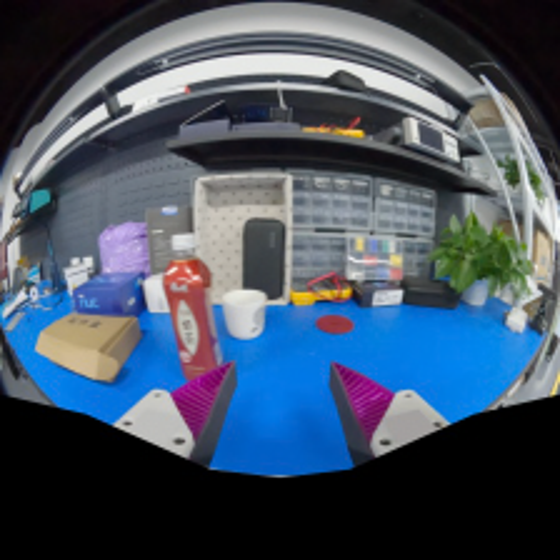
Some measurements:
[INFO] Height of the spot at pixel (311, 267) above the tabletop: 8.4 centimeters.
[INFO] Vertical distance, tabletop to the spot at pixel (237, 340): 0.0 centimeters.
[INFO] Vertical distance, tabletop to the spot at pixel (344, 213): 25.9 centimeters.
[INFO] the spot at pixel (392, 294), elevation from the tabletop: 3.9 centimeters.
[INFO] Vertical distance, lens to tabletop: 24.1 centimeters.
